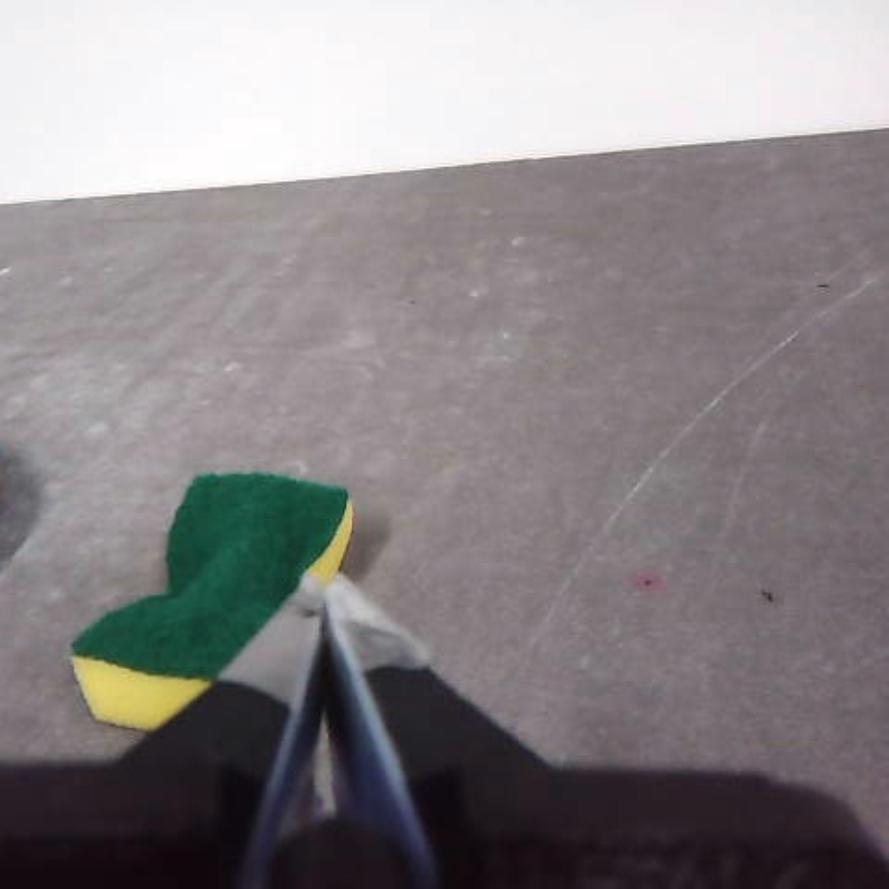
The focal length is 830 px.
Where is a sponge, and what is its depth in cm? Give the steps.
Position in the image: (247, 536)
Edge pixels: (82, 686), (314, 484)
Span in pixels = sqrt((314 - 82)^2 + (686 - 484)^2) = 308 px
Actual span ≈ 10.9 cm
Depth = focal length * actual span / span in pixels = 830 * 10.9 / 308 = 29.4 cm
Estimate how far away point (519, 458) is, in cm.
37.0
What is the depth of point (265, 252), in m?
0.65
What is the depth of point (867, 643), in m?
0.26
